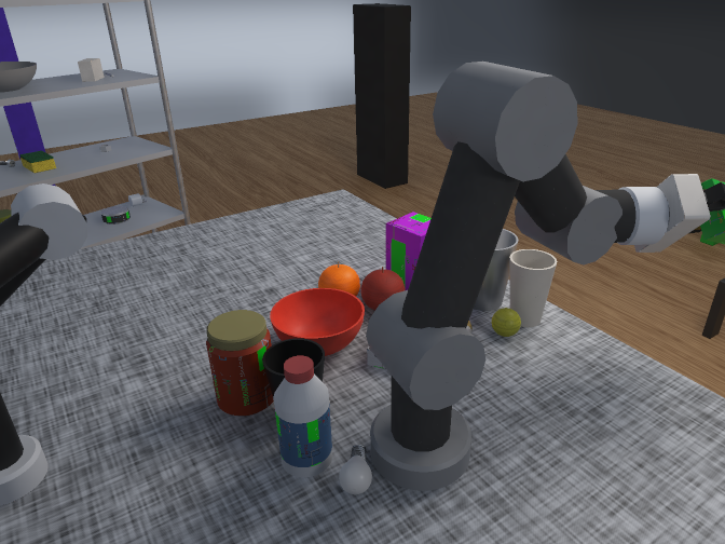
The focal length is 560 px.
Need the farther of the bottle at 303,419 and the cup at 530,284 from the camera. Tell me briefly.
It's the cup.

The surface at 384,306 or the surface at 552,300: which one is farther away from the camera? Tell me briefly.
My answer is the surface at 552,300.

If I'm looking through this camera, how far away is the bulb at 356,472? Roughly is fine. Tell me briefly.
About 0.57m.

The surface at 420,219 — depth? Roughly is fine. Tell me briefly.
About 0.92m.

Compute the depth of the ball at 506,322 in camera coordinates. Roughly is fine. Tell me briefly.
The depth is 0.80m.

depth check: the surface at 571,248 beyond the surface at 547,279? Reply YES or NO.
NO

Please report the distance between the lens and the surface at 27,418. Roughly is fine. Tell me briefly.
The camera is 0.70m from the surface at 27,418.

